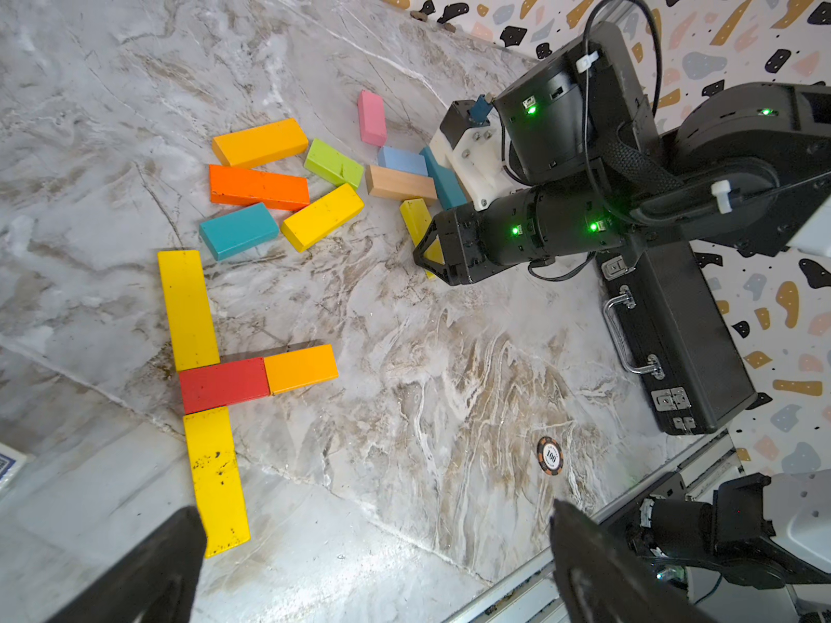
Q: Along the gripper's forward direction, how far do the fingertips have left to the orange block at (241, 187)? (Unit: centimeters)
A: 27.4 centimeters
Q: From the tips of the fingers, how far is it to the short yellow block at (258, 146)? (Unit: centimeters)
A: 34.2 centimeters
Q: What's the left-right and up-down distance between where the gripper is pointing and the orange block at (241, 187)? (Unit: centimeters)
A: left by 12.1 centimeters, up by 4.9 centimeters
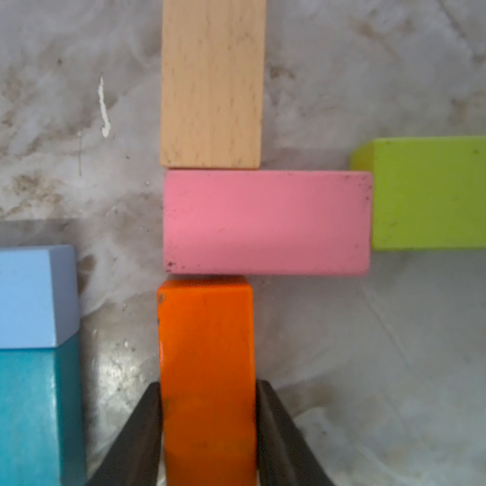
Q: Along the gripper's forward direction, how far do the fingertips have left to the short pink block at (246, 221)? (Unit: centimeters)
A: 1.0 centimeters
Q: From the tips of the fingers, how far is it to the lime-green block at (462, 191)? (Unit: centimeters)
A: 9.7 centimeters
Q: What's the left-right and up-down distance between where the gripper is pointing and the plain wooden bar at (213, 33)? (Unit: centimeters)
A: right by 0.0 centimeters, up by 10.3 centimeters
